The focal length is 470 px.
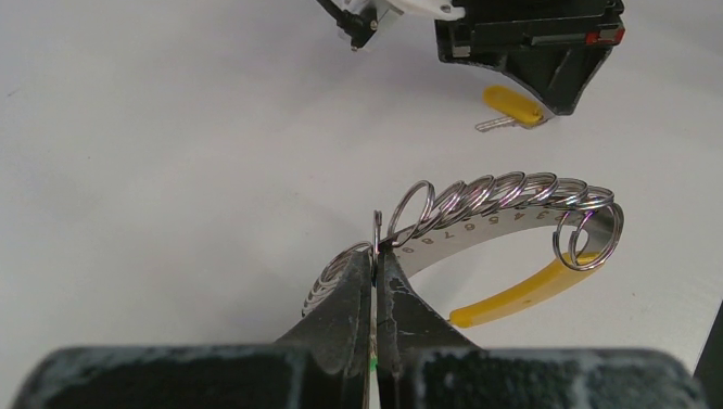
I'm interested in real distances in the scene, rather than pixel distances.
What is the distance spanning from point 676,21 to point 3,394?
55.3 centimetres

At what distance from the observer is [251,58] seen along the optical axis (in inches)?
15.74

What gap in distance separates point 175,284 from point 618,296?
26.9 cm

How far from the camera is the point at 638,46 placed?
0.377 meters

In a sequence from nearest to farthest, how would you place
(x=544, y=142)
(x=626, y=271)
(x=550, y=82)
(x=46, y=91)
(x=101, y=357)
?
(x=101, y=357) < (x=626, y=271) < (x=550, y=82) < (x=544, y=142) < (x=46, y=91)

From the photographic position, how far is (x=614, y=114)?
0.341 m

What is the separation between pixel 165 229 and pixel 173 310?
5.9cm

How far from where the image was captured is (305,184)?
328 mm

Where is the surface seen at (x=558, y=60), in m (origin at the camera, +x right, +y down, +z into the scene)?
(0.124, -0.091, 0.289)

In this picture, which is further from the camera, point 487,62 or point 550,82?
point 550,82

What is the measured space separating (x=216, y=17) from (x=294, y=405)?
45.8 cm

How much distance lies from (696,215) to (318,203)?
248 millimetres

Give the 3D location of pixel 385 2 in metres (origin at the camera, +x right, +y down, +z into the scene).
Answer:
(0.014, -0.111, 0.258)

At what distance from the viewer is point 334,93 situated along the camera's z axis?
371 mm

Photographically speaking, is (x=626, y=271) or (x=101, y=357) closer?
(x=101, y=357)

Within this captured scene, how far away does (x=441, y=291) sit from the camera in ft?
0.916

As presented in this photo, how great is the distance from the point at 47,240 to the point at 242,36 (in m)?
0.223

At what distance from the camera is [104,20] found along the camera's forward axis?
1.442ft

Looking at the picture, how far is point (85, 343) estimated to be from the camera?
278 millimetres

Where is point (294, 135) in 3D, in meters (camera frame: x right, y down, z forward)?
(-0.049, -0.052, 0.352)

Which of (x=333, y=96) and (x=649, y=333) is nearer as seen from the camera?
(x=649, y=333)

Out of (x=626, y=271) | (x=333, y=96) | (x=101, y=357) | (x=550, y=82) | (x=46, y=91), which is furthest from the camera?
(x=46, y=91)

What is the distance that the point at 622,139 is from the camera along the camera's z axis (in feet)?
1.077
